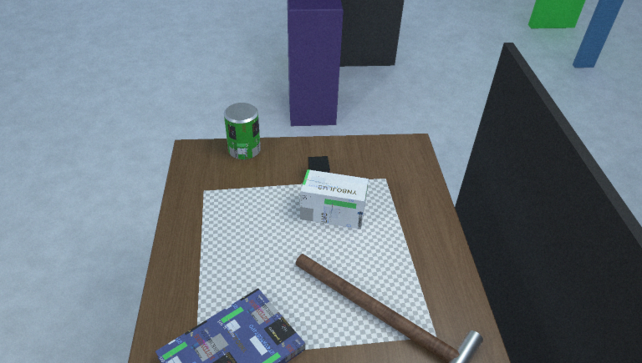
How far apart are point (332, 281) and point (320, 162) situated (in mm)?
295

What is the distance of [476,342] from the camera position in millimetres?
820

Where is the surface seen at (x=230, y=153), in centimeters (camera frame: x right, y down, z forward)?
(-20.6, -6.3, 116.7)

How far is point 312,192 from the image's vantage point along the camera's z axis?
3.212ft

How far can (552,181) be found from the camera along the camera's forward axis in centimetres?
93.0

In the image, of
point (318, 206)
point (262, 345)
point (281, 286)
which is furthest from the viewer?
point (318, 206)

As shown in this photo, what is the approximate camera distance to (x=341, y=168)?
1.15 metres

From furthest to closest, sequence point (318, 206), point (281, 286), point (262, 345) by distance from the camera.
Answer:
point (318, 206) > point (281, 286) > point (262, 345)

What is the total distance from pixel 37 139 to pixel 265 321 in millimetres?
1836

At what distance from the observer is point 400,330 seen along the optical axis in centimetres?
84.3

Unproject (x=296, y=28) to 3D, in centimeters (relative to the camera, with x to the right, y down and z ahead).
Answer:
(-9.6, -59.4, 201.0)

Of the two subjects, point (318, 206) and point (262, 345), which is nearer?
point (262, 345)

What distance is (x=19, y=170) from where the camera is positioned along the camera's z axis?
6.797 ft

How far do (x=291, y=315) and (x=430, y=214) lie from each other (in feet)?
1.20

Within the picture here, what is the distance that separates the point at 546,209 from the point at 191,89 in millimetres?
1962

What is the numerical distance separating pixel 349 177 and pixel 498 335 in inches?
15.25

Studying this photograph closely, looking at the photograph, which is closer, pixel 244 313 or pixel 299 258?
pixel 244 313

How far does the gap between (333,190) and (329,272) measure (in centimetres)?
16.1

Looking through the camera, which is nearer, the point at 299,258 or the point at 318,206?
the point at 299,258

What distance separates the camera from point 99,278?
5.580 ft

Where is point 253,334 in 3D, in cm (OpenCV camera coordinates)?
(-10.8, 24.5, 82.3)

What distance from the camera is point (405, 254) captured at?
3.207ft

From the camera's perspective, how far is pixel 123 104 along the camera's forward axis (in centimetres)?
242.4
